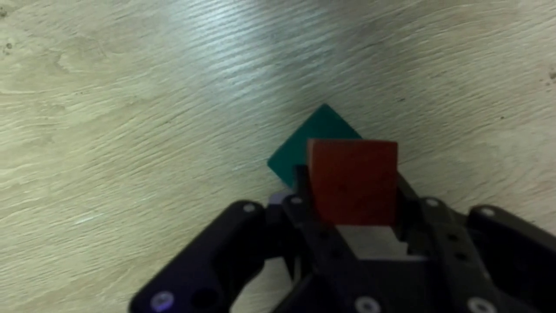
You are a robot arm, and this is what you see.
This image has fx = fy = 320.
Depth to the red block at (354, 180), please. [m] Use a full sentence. In camera coordinates, the red block at (354, 180) has a depth of 0.146 metres.
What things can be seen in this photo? A black gripper, a red block, a green block and a pale wood-grain surface.
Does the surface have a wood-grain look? Yes, it does.
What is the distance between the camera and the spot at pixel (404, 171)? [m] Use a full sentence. The camera's distance to the spot at pixel (404, 171) comes out to 0.230 metres.
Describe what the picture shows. A black robotic gripper holds a reddish block above a green block on a light wood-grain surface.
